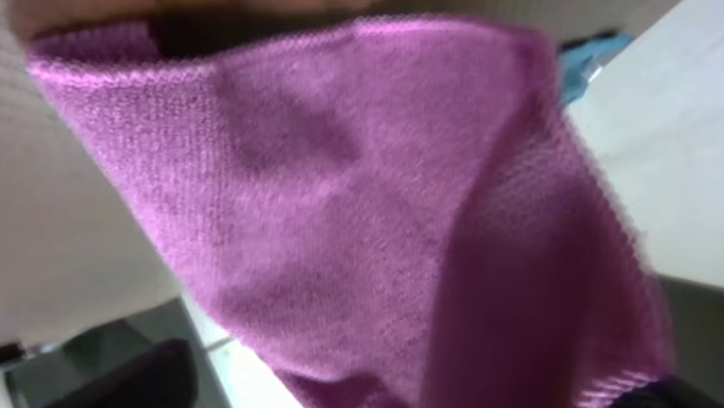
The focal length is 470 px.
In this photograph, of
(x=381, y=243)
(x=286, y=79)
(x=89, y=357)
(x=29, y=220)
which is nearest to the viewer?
(x=286, y=79)

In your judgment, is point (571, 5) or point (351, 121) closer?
point (351, 121)

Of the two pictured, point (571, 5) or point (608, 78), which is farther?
point (608, 78)

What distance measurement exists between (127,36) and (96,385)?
0.077m

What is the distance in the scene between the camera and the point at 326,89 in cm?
14.4

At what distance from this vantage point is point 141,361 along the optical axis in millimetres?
82

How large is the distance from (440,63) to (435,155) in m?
0.031

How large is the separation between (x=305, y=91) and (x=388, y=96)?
2.8 centimetres

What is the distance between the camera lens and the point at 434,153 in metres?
0.162

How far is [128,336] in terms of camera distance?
6.190 ft

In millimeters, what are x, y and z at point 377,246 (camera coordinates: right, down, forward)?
(6, 16, 181)

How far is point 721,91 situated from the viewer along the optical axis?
46.6 centimetres

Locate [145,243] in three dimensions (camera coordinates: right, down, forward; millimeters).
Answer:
(-158, 29, 350)

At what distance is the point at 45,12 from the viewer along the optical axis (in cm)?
9.8

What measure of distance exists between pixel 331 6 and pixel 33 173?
0.378 feet

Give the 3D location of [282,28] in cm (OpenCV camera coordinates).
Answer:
(-2.4, -5.4, 14.4)

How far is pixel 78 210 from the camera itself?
219mm

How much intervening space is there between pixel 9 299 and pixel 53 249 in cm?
9.9

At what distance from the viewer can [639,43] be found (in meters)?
0.545

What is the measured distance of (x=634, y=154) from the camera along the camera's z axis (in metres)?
0.711

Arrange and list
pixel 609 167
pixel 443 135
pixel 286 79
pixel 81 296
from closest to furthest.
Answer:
pixel 286 79
pixel 443 135
pixel 81 296
pixel 609 167

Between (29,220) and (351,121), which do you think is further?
(29,220)

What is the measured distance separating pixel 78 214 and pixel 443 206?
172mm
